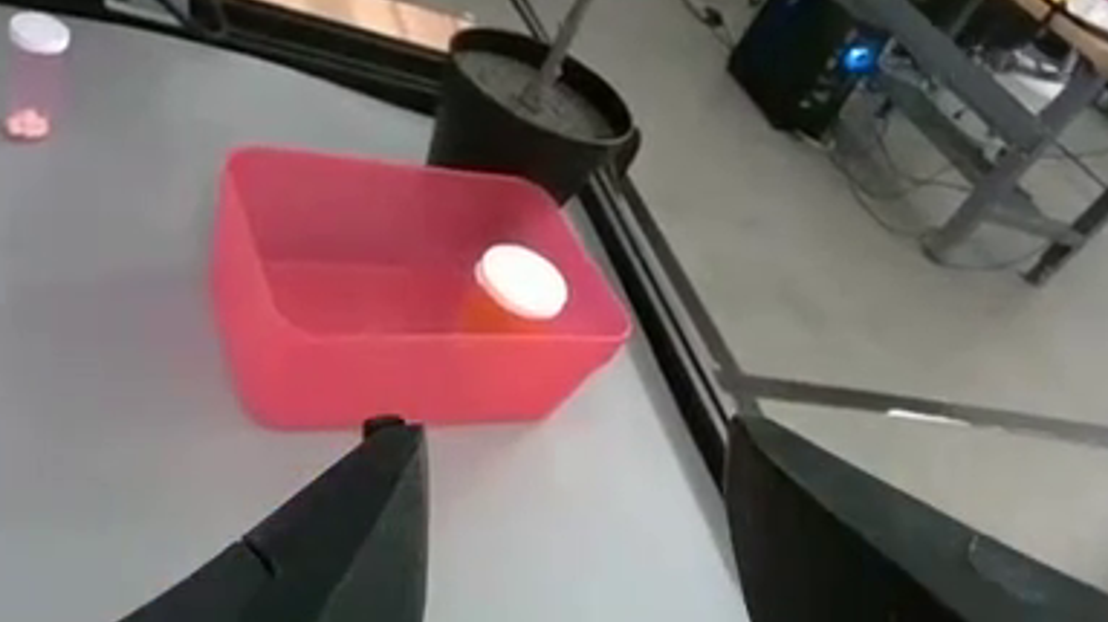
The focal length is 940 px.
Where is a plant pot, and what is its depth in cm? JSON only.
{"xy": [545, 143], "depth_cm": 50.6}
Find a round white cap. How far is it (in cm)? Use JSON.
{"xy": [519, 276], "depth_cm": 44.7}
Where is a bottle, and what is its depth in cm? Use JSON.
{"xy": [36, 30], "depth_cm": 44.6}
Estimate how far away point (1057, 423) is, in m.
2.627
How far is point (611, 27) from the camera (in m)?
3.563
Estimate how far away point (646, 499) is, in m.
0.465
